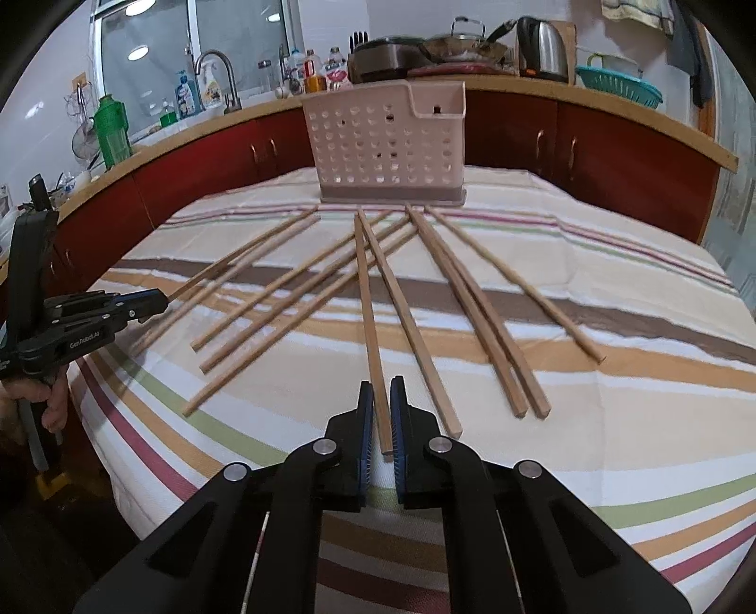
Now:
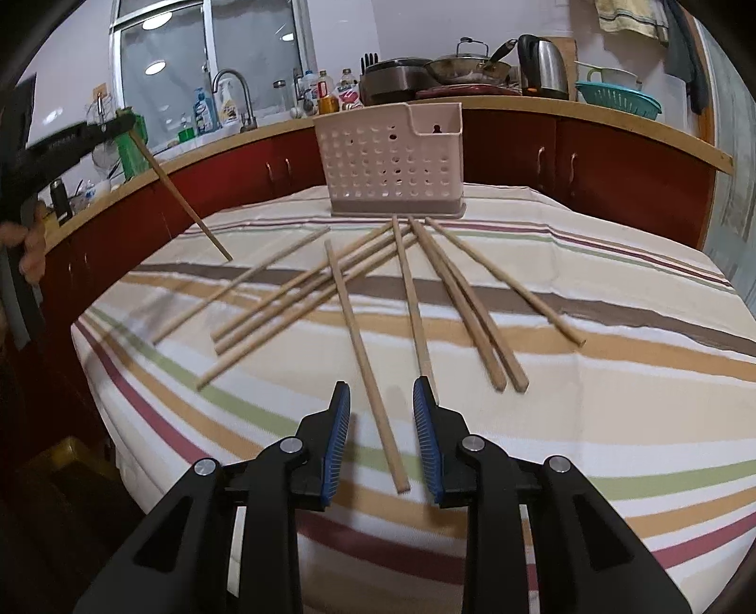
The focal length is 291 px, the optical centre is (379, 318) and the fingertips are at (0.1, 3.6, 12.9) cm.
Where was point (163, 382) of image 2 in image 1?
[147, 404]
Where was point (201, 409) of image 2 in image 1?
[188, 437]
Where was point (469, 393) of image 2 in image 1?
[487, 420]
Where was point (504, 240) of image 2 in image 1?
[511, 234]
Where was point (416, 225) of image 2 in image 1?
[415, 215]
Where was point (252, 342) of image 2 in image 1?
[241, 357]
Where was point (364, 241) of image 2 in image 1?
[358, 232]
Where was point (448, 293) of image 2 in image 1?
[457, 298]
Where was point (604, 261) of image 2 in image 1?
[613, 259]
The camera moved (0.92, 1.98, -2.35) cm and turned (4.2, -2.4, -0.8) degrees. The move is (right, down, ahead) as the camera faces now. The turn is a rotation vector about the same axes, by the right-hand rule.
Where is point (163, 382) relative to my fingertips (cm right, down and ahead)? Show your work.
In image 1: (147, 404)
Lens distortion: too large to triangulate
Estimated depth ~ 17.4 cm
Right of the camera ~ -16.6 cm
Down from the camera ~ 4.9 cm
From the fingertips = (right, down, depth) - fingertips = (-16.6, 4.9, 17.4) - (0.1, 3.6, 12.9) = (-16.7, 1.3, 4.5) cm
Between the fingers? no
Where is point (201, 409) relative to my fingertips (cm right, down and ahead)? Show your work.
In image 1: (188, 437)
Lens distortion: too large to triangulate
Estimated depth ~ 15.3 cm
Right of the camera ~ -11.4 cm
Down from the camera ~ 5.8 cm
From the fingertips = (right, down, depth) - fingertips = (-11.4, 5.8, 15.3) - (0.1, 3.6, 12.9) = (-11.5, 2.2, 2.4) cm
Between the fingers? no
